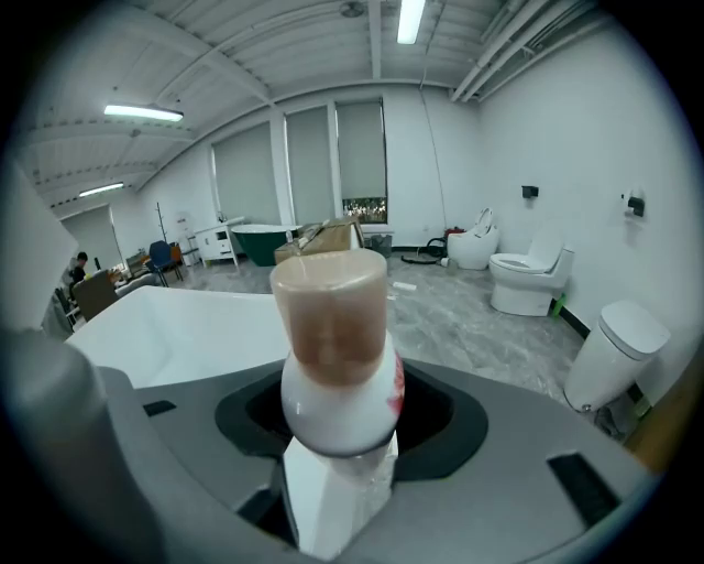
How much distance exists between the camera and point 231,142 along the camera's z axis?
2296 mm

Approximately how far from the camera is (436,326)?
111.3 centimetres

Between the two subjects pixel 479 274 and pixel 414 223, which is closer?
pixel 479 274

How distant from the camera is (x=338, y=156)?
7.987 ft

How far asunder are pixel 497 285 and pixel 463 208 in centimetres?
175.2

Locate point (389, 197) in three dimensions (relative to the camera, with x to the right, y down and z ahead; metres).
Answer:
(0.624, -1.358, 2.578)

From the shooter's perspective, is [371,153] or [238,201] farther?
[238,201]

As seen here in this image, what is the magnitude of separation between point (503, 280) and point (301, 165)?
3.225 meters

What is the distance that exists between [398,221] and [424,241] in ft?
1.807

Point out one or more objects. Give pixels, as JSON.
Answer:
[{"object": "bathtub", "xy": [186, 321]}, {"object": "bottle", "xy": [337, 354]}]

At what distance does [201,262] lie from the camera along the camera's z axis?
323.0cm

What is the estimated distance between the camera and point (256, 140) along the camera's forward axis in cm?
228.4

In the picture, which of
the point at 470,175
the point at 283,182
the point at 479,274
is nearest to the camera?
the point at 479,274

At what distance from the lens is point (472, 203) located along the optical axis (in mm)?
2210

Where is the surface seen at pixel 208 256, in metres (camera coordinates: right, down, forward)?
(-2.890, -0.460, 2.705)

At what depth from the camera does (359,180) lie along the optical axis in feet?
8.477

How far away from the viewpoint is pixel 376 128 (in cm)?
217.8

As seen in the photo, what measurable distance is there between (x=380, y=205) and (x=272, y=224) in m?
2.025
